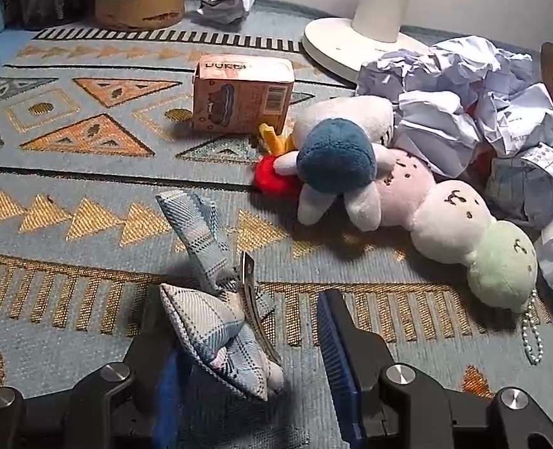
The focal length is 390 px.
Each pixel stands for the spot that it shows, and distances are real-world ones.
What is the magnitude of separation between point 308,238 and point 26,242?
0.453ft

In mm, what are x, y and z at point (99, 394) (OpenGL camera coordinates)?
(-36, -36, -70)

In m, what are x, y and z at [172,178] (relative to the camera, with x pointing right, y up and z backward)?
(-0.056, 0.024, -0.203)

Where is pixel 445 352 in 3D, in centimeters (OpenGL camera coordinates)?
(7.7, -5.9, -16.0)

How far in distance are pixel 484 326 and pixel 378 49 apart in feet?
0.912

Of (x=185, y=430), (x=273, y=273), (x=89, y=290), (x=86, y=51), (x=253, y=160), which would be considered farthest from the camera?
(x=86, y=51)

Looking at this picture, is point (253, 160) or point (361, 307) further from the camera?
point (253, 160)

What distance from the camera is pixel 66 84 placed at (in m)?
0.251

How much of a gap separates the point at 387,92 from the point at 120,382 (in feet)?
0.807

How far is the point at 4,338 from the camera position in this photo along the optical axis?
0.411ft

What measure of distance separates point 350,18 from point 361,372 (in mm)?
440

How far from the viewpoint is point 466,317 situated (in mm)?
173

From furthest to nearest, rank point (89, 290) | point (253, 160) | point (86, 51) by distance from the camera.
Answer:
1. point (86, 51)
2. point (253, 160)
3. point (89, 290)

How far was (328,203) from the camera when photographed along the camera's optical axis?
7.20 inches

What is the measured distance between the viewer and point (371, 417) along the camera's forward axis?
0.072m

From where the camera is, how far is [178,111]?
0.805 feet

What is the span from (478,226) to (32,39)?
0.404 metres

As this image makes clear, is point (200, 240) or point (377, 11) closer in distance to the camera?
point (200, 240)

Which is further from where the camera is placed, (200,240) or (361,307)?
(361,307)

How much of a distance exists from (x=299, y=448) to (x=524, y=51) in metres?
0.580

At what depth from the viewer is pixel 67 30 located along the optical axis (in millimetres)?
316

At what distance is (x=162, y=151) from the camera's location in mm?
216

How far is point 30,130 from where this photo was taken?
210 mm
